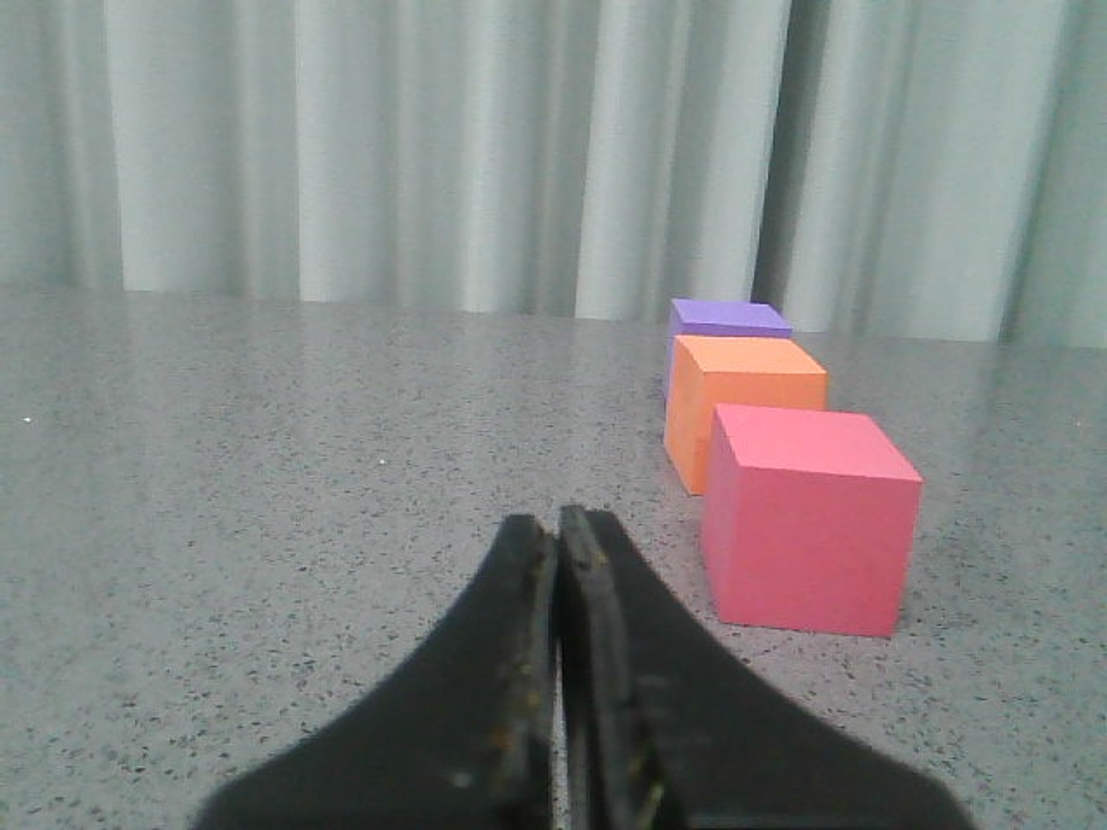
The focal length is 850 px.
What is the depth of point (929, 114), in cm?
68.7
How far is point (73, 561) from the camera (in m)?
0.311
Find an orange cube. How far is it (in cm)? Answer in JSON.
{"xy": [716, 370], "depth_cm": 37.6}
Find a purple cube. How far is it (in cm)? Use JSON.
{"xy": [716, 319], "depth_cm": 48.0}
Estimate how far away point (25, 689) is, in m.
0.245
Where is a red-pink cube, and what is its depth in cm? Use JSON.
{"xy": [813, 497], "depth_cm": 28.1}
